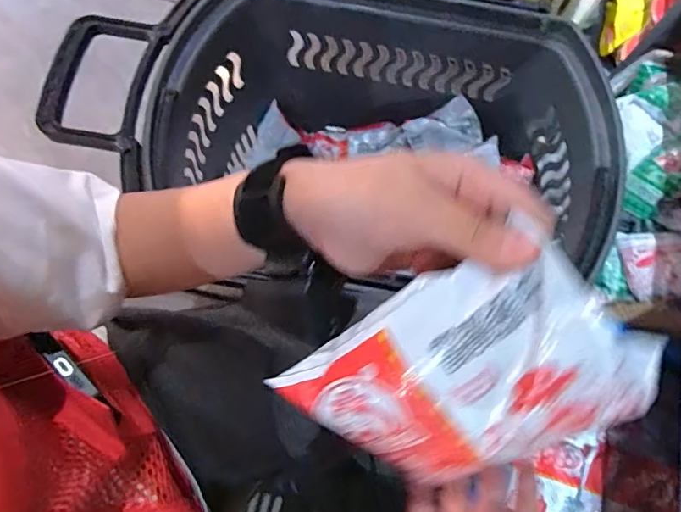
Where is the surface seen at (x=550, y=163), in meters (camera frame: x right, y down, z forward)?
(0.261, -0.115, 0.611)

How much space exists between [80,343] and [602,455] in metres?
0.628

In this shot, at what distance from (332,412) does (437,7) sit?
1.681ft

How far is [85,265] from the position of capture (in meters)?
0.295

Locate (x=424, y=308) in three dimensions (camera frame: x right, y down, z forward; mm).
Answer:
(34, 21, 196)

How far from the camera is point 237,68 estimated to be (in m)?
0.628

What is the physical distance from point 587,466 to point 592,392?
0.541m

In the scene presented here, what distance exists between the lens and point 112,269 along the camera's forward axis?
313 millimetres

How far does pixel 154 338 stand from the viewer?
0.431m

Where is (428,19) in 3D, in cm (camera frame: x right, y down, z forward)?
(10.3, -27.6, 57.9)

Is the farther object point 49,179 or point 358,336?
point 49,179

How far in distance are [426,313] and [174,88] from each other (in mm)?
434

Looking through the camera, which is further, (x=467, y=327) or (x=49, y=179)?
(x=49, y=179)

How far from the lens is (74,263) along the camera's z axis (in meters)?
0.287

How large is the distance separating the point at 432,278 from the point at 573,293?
52 mm

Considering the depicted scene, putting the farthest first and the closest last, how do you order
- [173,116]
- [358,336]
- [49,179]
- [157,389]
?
[173,116] > [157,389] > [49,179] > [358,336]

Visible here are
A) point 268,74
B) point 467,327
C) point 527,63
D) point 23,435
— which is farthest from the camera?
point 268,74

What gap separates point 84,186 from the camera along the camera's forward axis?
32.6 centimetres

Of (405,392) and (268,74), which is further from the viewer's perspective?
(268,74)

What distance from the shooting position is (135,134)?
1.635 feet

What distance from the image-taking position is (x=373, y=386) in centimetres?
20.4

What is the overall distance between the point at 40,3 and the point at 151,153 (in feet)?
2.432

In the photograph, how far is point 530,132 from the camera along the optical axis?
25.05 inches
